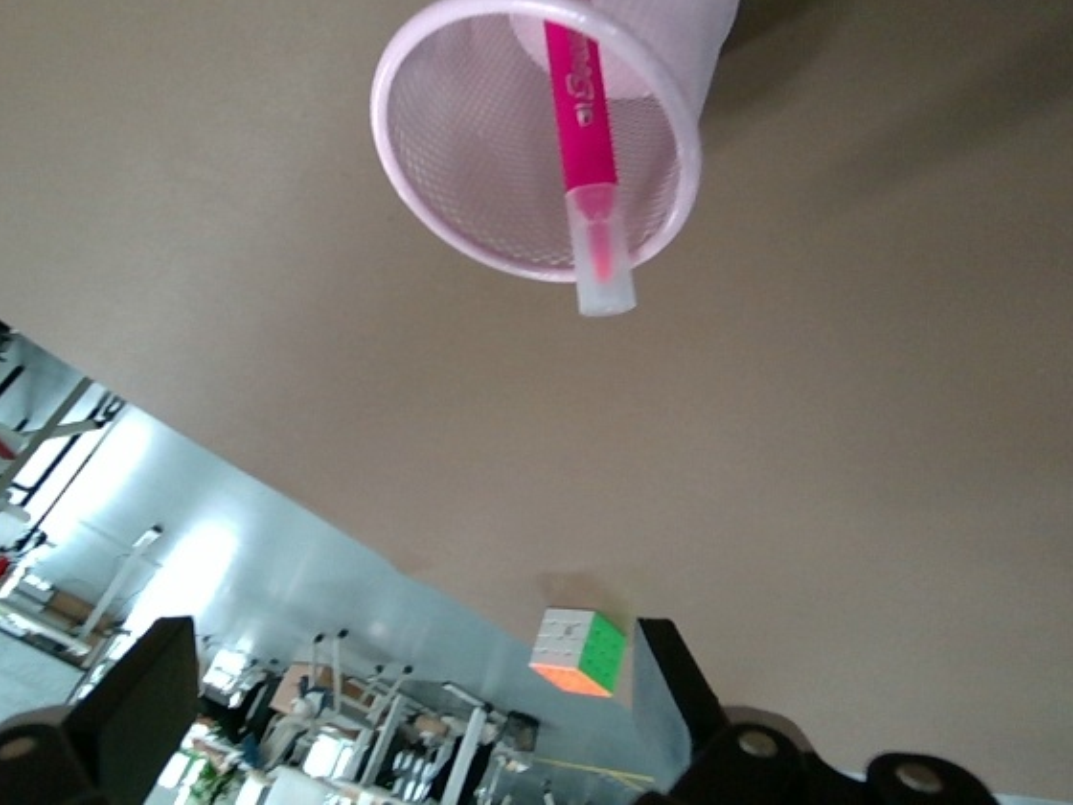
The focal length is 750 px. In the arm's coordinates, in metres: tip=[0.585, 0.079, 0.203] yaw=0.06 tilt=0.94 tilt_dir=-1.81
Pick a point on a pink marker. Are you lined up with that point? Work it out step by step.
Pink marker: at (581, 106)
Going straight down, the gripper lands at: (566, 272)
Gap right in the image ~ -0.005 m, after correcting for the viewing angle (in raw pixels, the point is right of the landing spot)
Gap up in the image ~ 0.048 m
Image right, in the arm's axes = (cos(yaw), sin(yaw)) = (cos(0.06), sin(0.06)) = (0.998, 0.060)
Image up, in the arm's axes = (-sin(yaw), cos(yaw)) = (-0.060, 0.998)
Move = gap right * image right + gap up * image up = -0.005 * (0.998, 0.060) + 0.048 * (-0.060, 0.998) = (-0.008, 0.048) m
Target = tip + move = (0.585, 0.079) + (-0.008, 0.048) = (0.577, 0.127) m
Length of the move = sqrt((-0.008)**2 + 0.048**2) = 0.049 m
Lined up (within 0.02 m)? 0.049 >= 0.02, so no
